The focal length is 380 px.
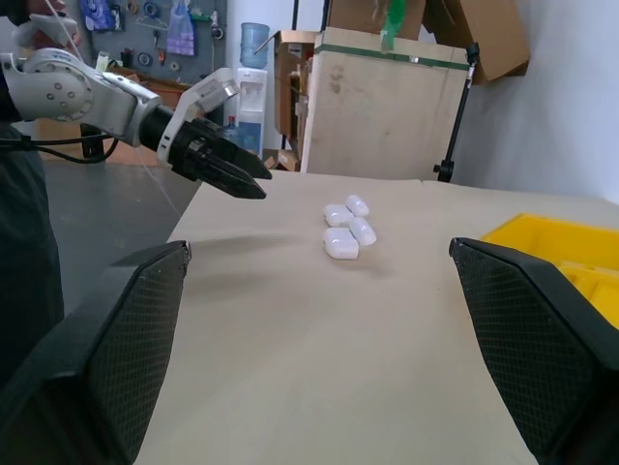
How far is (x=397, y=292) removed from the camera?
0.368m

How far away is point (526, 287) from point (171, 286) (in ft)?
0.247

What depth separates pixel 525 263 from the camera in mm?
76

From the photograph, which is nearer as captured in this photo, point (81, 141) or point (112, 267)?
point (112, 267)

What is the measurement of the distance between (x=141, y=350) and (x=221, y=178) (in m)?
0.312

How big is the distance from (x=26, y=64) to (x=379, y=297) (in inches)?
14.36

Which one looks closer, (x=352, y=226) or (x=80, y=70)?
(x=80, y=70)

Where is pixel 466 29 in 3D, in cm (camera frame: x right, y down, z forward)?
(39.2, -48.5, 90.8)

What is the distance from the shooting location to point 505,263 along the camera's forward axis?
0.078 metres

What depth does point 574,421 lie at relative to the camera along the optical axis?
0.060 m

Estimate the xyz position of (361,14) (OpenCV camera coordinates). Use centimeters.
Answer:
(13.6, -51.2, 89.3)

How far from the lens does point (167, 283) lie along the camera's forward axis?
88 mm

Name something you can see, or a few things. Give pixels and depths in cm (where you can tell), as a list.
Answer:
- water dispenser (254, 87)
- grey floor (106, 213)
- wooden crate (388, 107): 99.2 cm

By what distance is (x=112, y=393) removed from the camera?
6.1 cm

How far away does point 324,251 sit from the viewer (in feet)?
1.421

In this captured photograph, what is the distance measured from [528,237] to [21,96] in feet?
1.615

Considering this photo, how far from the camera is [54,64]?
1.062 feet

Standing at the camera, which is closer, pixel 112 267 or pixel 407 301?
pixel 112 267
